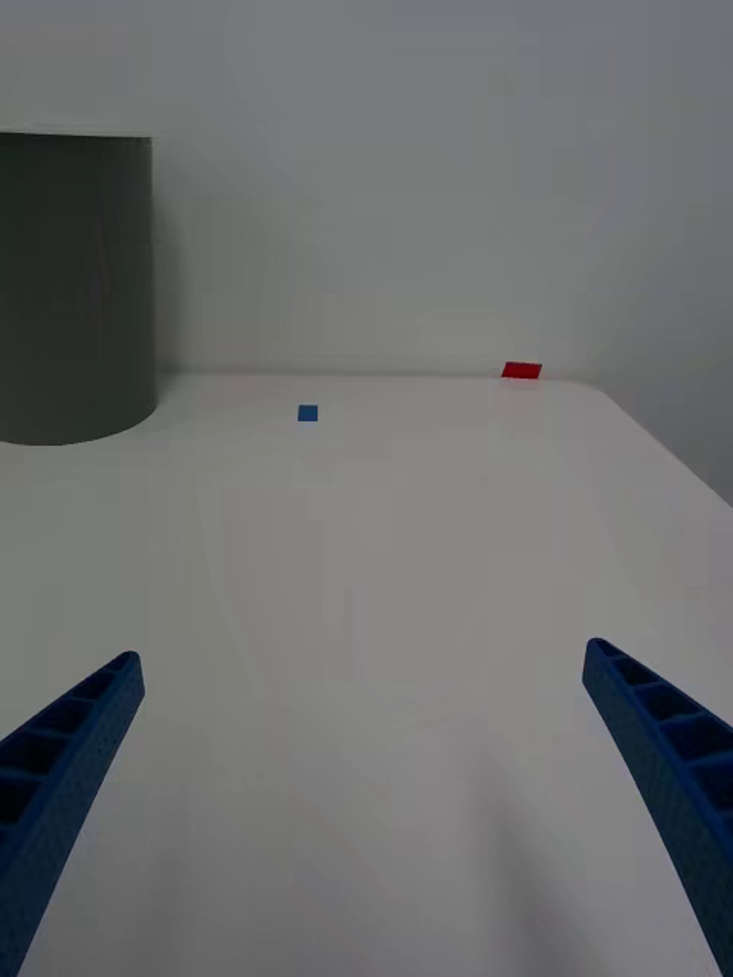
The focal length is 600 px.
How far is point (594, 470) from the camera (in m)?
0.51
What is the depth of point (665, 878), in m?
0.23
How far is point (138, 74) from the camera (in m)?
0.51
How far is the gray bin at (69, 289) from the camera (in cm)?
44.7
